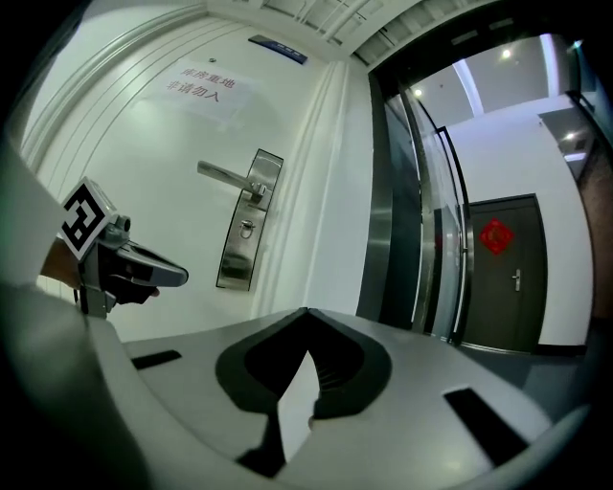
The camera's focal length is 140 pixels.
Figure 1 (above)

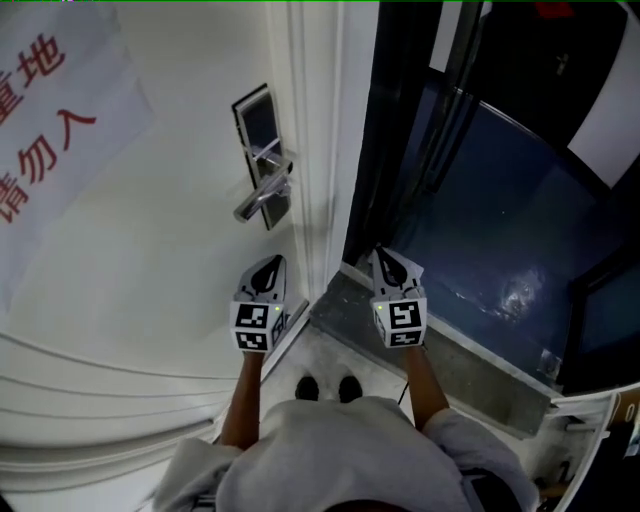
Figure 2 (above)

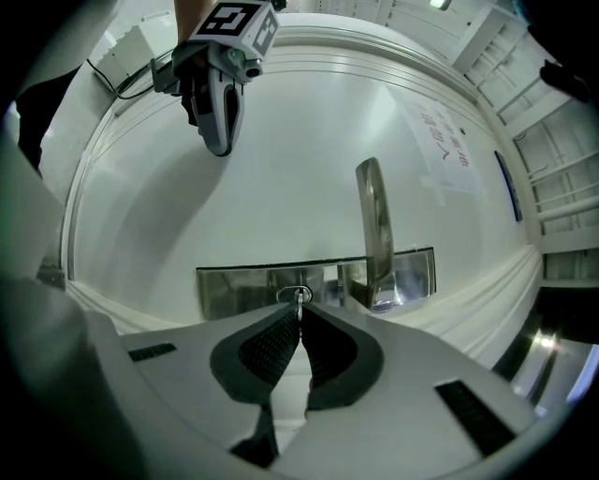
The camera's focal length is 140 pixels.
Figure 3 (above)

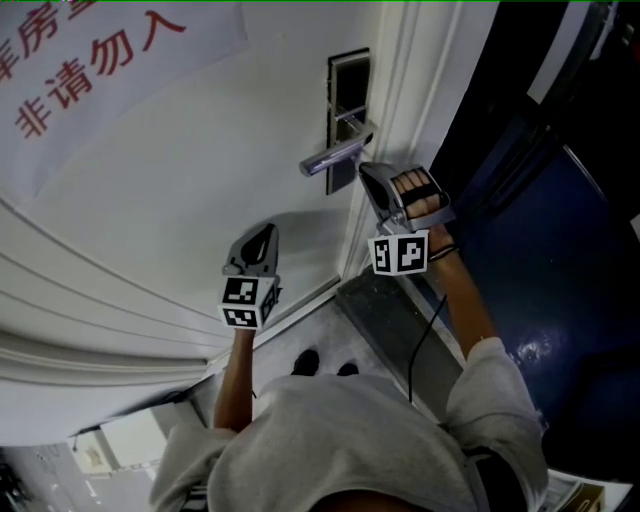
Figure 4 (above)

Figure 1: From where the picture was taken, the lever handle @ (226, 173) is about 8.6 in away.
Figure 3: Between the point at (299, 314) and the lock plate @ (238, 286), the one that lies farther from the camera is the lock plate @ (238, 286).
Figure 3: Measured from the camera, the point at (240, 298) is 6.0 in away.
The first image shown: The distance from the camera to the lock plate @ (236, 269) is 10.9 in.
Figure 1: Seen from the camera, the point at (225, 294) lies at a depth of 10.5 in.
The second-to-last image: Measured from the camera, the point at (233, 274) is 6.2 in away.
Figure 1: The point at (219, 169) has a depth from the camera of 8.3 in.
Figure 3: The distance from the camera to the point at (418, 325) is 5.2 in.
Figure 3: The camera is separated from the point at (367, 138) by 7.4 in.
